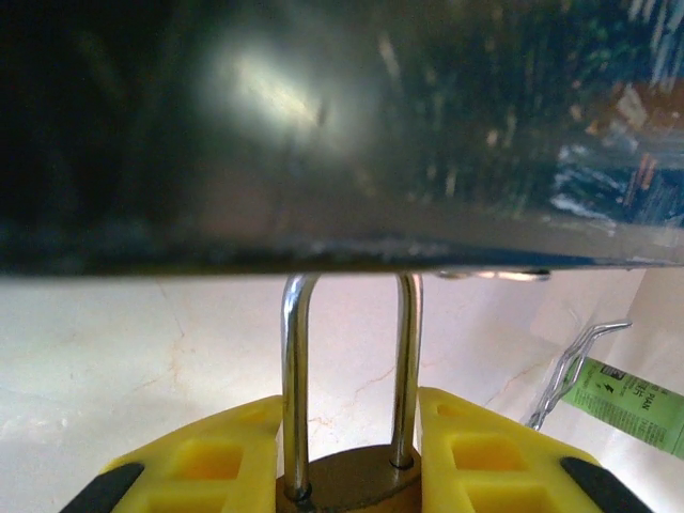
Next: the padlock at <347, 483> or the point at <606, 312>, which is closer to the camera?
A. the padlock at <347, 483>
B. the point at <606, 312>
A
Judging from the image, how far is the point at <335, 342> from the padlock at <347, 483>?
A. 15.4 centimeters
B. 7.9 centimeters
B
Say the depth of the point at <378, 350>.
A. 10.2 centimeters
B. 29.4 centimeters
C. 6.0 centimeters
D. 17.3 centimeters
D
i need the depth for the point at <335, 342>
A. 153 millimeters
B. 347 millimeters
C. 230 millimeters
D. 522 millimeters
A
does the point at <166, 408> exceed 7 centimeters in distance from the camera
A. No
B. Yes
B
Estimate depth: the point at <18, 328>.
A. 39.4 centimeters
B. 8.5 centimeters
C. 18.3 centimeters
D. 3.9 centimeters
B
